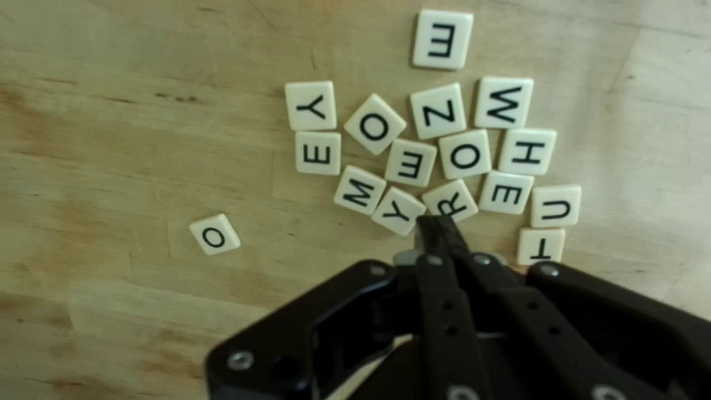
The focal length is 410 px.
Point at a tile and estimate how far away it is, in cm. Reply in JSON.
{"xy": [374, 125], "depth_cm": 16.2}
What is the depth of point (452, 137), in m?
0.162
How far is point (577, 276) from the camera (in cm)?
11.8
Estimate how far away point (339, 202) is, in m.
0.180
